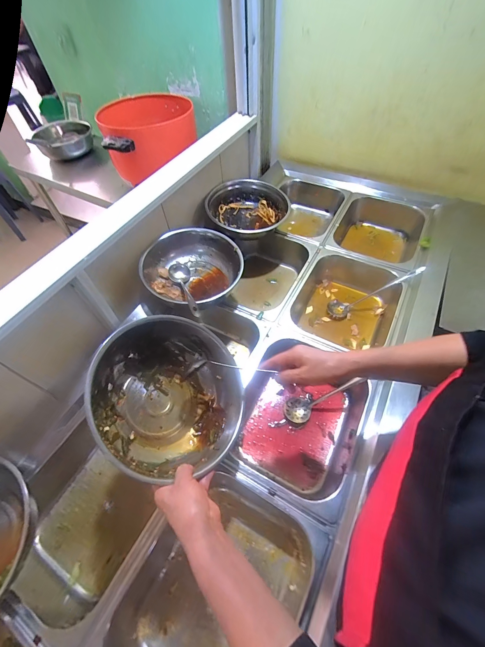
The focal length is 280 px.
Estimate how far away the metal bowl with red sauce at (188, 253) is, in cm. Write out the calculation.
Opposite edges: (138, 266), (244, 266)
Real span parallel to the image plane ≈ 27.9 cm
Span in the image = 244 - 138 = 106 px
Depth = focal length × real span / span in the image = 280 × 27.9 / 106 = 73.7 cm
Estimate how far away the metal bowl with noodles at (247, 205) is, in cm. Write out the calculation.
Opposite edges: (203, 206), (290, 206)
Real span parallel to the image plane ≈ 27.6 cm
Span in the image = 290 - 203 = 87 px
Depth = focal length × real span / span in the image = 280 × 27.6 / 87 = 88.8 cm
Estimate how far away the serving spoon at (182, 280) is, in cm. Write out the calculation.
Opposite edges: (169, 266), (200, 316)
Real span parallel to the image plane ≈ 14.8 cm
Span in the image = √((200 - 169)² + (316 - 266)²) = 59 px
Depth = focal length × real span / span in the image = 280 × 14.8 / 59 = 70.2 cm
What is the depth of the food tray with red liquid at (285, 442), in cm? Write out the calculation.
Opposite edges: (328, 384), (304, 498)
Real span parallel to the image plane ≈ 25.9 cm
Span in the image = √((328 - 304)² + (498 - 384)²) = 116 px
Depth = focal length × real span / span in the image = 280 × 25.9 / 116 = 62.5 cm
